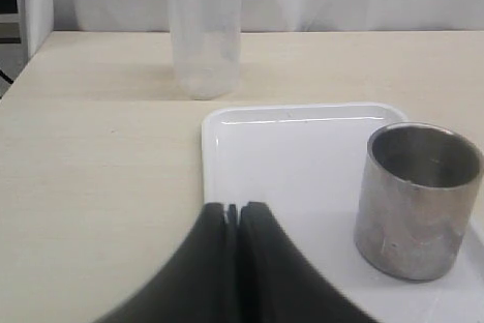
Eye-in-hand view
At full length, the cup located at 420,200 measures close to 105 millimeters.
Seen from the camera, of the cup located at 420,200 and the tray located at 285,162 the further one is the tray.
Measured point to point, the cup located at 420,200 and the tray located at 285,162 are 152 millimeters apart.
